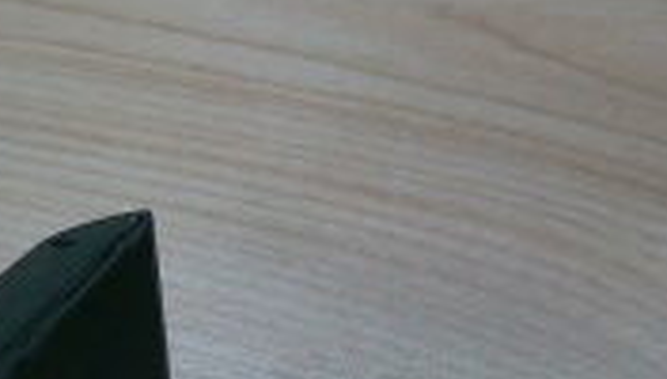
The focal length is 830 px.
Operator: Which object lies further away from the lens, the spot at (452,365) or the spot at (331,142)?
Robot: The spot at (331,142).
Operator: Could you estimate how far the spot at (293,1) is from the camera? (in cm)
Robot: 15.5cm.
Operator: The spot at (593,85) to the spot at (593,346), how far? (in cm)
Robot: 4.4cm.
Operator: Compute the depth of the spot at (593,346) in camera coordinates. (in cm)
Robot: 10.8cm.
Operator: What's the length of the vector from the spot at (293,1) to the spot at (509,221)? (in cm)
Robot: 6.2cm.
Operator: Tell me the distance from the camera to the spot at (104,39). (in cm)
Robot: 16.2cm.
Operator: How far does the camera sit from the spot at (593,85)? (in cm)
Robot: 12.9cm.
